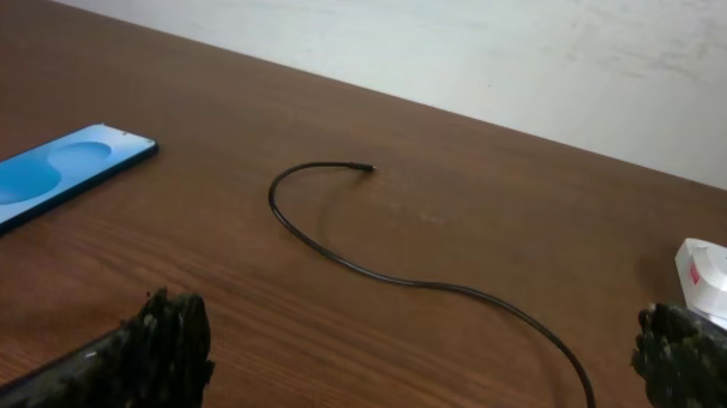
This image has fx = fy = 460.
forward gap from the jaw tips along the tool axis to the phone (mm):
243
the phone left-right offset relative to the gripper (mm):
left: 314
